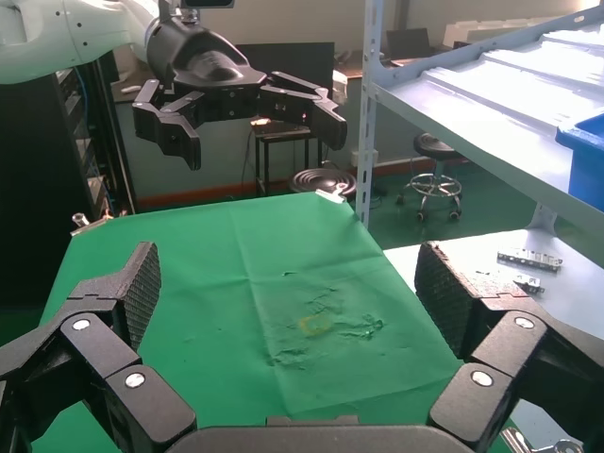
Input: Point (x=595, y=34) is how far from the camera in inches? Answer in JSON.
Output: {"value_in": 28.5}
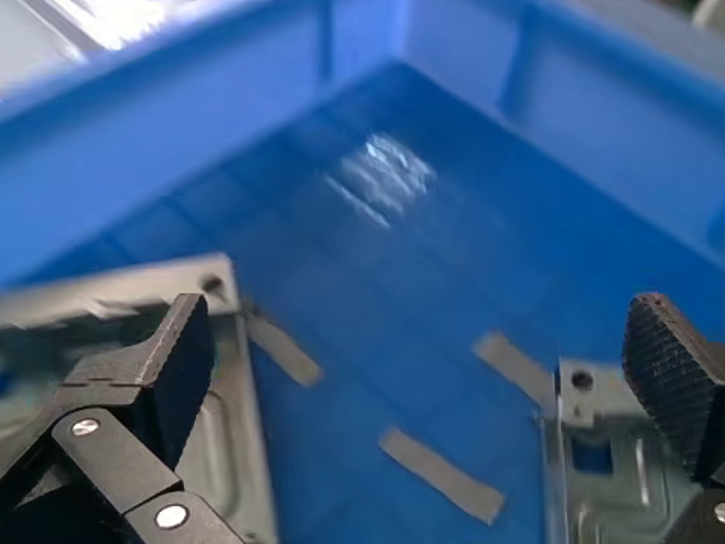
Input: Point (x=108, y=114) is how far from the camera in inches? Answer in JSON.
Output: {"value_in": 10.1}
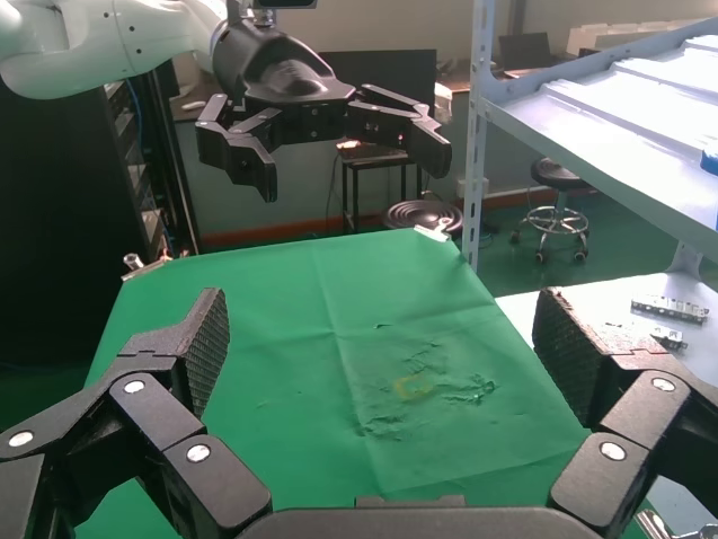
Input: Point (x=254, y=412) is how far from the camera in inches? Answer in JSON.
Output: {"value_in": 22.8}
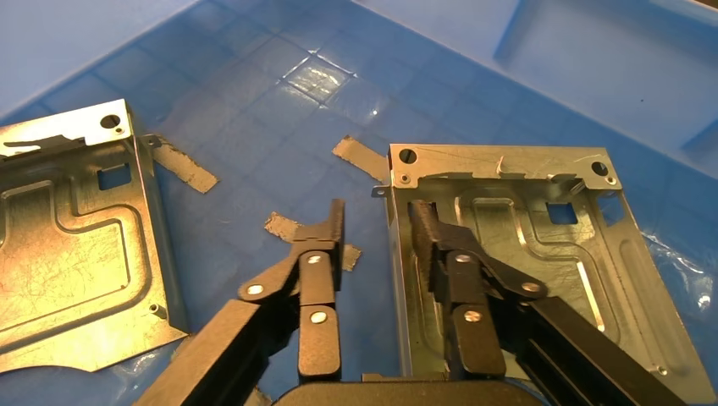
Input: Point (x=422, y=56) is how far from the camera in inches? Answer in JSON.
Output: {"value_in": 11.1}
